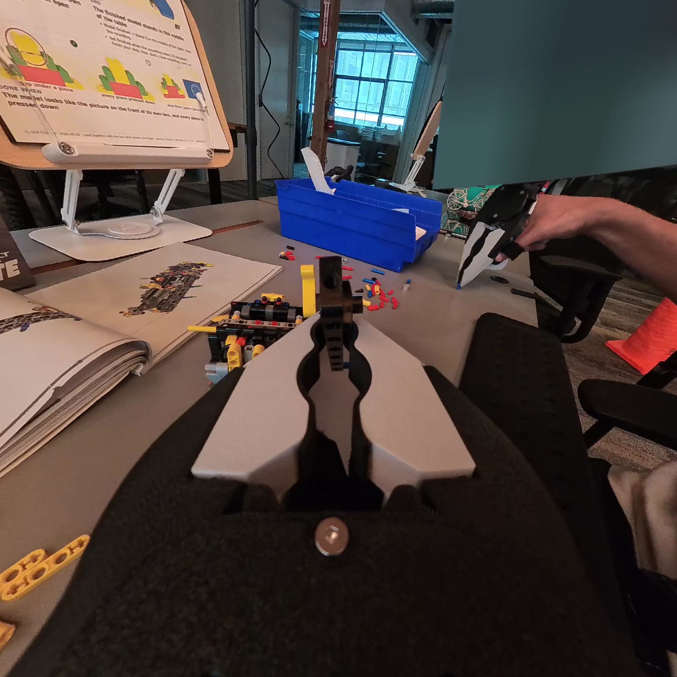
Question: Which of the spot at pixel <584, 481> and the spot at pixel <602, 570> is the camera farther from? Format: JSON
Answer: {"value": "spot at pixel <584, 481>"}

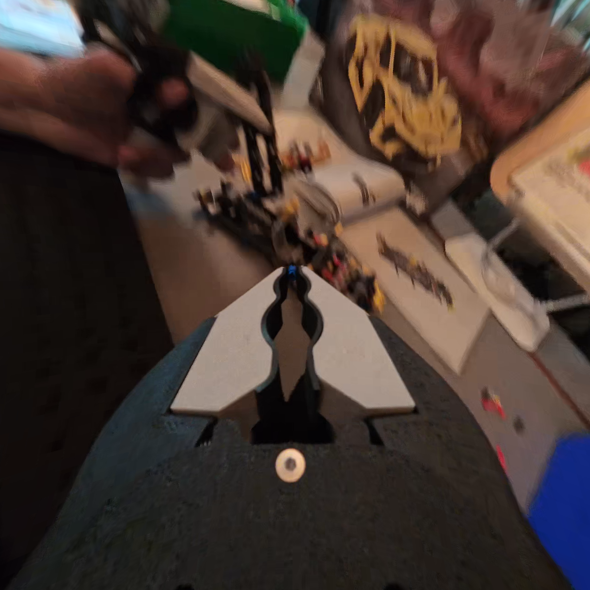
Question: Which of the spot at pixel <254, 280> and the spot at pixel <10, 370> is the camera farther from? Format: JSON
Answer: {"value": "spot at pixel <254, 280>"}

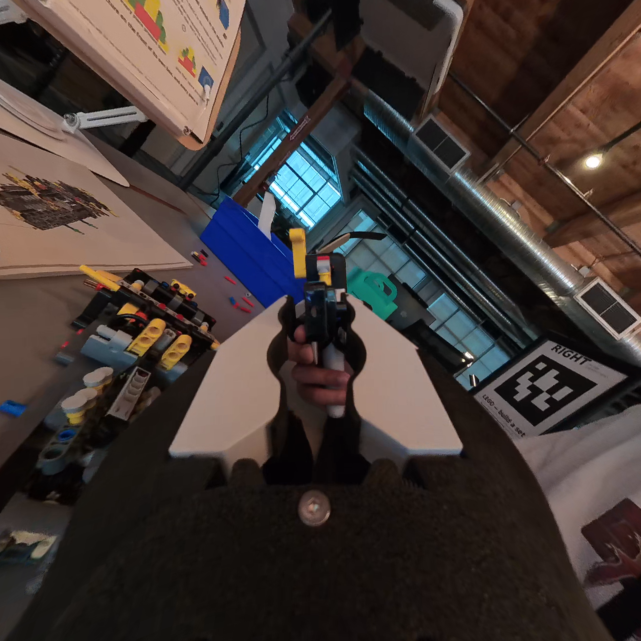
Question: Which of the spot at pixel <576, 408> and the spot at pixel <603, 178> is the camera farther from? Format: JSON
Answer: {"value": "spot at pixel <603, 178>"}

